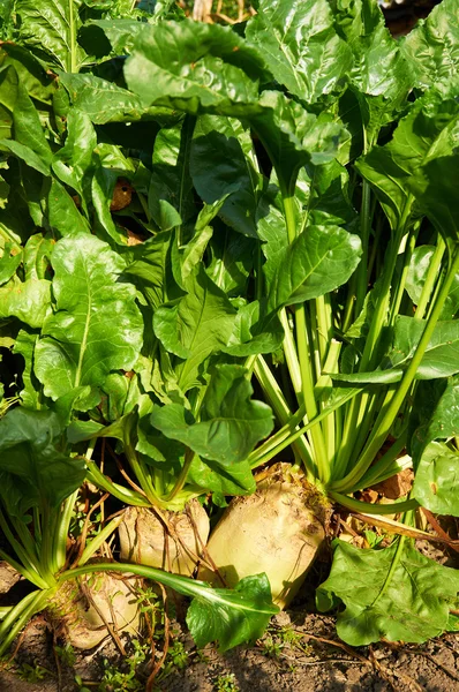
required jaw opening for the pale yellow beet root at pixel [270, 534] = 114 millimeters
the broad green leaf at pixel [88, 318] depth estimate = 1134 millimeters
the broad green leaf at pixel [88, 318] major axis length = 178 millimeters
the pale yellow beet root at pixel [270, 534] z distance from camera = 1192 millimeters
